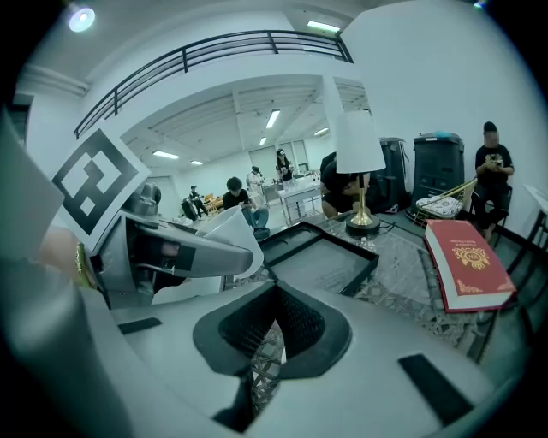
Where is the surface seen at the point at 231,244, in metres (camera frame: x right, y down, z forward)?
(-0.044, 0.026, 0.127)

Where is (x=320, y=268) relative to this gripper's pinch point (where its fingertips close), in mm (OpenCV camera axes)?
(124, 75, 204)

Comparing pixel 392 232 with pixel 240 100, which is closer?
pixel 392 232

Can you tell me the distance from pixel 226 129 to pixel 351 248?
14.145ft

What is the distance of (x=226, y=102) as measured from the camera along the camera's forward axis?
2030mm

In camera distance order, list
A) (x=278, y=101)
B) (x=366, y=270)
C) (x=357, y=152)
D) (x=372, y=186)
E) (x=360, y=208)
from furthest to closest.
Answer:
1. (x=278, y=101)
2. (x=372, y=186)
3. (x=360, y=208)
4. (x=357, y=152)
5. (x=366, y=270)

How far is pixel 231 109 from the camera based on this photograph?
234.0 centimetres

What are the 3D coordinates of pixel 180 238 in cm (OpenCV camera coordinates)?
(-7.0, 1.5, 8.2)

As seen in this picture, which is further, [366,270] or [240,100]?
[240,100]

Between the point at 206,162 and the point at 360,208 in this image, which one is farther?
the point at 206,162

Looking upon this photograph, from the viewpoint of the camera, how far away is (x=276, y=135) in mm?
4801

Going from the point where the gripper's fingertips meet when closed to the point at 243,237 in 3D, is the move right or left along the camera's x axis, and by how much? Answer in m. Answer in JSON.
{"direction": "left", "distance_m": 0.027}

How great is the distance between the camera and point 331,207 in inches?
43.62

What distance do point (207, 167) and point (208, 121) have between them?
2358 millimetres

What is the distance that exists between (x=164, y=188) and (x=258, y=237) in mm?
4955

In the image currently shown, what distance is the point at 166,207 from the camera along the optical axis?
4.226 metres

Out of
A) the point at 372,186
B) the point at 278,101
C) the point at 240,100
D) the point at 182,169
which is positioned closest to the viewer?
the point at 372,186

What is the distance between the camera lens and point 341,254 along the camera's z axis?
333 millimetres

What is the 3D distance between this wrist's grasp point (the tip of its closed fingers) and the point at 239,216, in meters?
0.071

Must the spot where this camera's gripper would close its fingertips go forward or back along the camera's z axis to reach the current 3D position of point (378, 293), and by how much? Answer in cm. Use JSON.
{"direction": "forward", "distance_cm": 10.0}

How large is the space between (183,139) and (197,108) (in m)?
1.332

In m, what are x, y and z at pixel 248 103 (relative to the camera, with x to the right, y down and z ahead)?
(-0.584, -2.537, 2.293)

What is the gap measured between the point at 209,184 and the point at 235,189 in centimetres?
350.4

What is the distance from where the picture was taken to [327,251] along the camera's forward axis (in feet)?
1.180

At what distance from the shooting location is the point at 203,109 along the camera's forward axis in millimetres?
1984

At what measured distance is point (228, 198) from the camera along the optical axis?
1.979 m

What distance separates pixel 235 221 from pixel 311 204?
2.547 m
